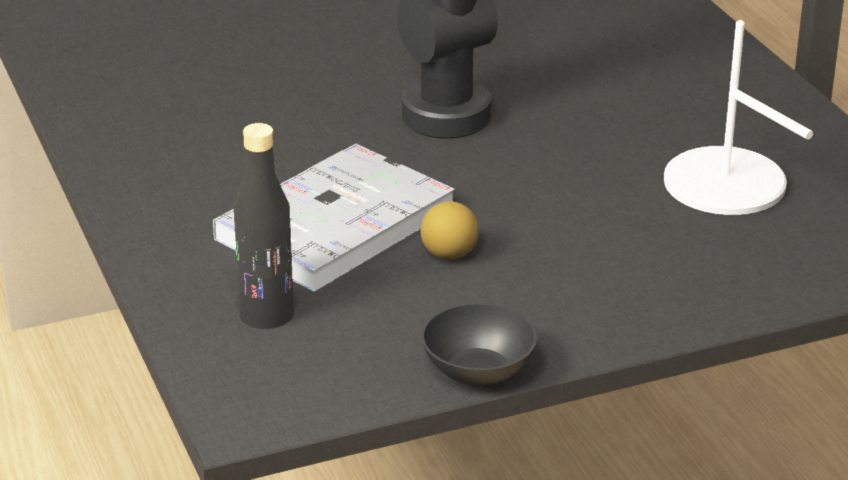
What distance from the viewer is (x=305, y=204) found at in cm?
233.1

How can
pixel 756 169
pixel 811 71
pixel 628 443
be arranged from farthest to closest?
pixel 811 71, pixel 628 443, pixel 756 169

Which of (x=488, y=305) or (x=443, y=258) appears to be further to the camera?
(x=443, y=258)

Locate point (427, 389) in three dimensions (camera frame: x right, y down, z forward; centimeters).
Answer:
(0.4, 15.6, 207.4)

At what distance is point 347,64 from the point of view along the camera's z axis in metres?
2.69

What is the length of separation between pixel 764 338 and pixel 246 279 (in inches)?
22.29

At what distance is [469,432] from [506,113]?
2.012ft

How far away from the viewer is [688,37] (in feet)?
9.06

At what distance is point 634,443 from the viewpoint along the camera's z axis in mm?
2967

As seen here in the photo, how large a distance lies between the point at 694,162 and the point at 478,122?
0.28 metres

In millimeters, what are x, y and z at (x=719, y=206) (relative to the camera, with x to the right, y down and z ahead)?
(351, -40, 2360)

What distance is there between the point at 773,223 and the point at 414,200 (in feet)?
1.40

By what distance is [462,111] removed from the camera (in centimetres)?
250.9

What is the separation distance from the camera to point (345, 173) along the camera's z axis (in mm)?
2392

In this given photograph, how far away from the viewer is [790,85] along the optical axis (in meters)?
2.64

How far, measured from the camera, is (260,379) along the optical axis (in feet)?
6.85

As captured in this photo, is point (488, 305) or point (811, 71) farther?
point (811, 71)
